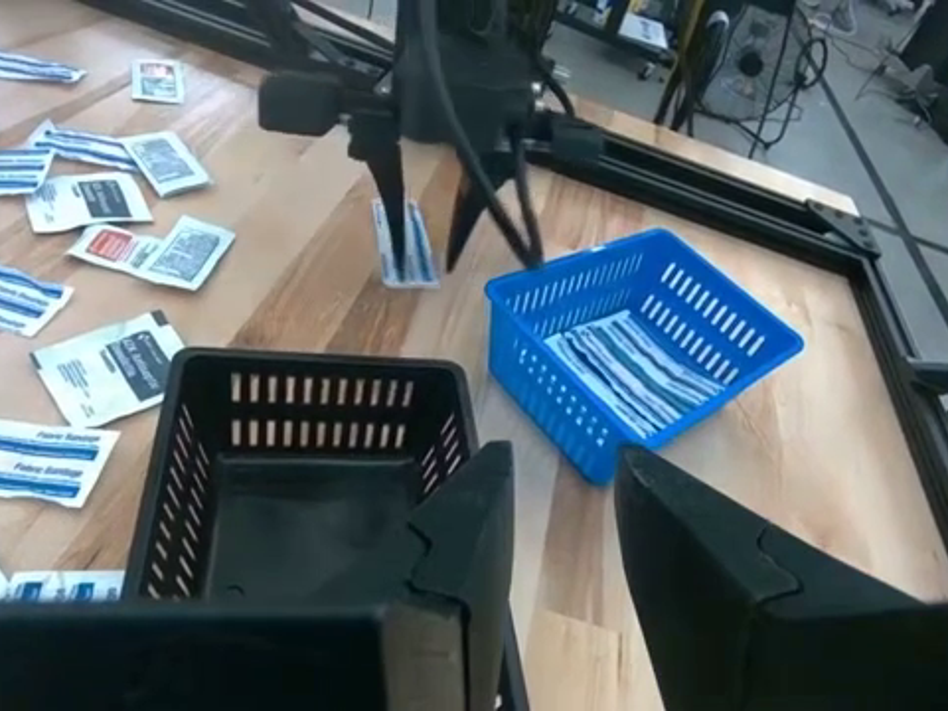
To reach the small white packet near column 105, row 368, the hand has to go left.
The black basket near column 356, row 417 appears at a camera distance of 277 millimeters.
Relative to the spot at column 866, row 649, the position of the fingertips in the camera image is higher.
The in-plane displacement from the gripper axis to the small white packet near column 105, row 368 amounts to 192 millimeters to the left and 50 millimeters down.
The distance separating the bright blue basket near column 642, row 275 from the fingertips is 320 millimeters.
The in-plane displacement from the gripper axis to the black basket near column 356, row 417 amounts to 75 millimeters to the left and 66 millimeters down.
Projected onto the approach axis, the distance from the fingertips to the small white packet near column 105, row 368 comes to 172 millimeters.
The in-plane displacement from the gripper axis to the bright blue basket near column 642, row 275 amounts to 77 millimeters to the right and 40 millimeters down.
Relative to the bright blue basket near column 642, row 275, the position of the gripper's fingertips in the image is lower.
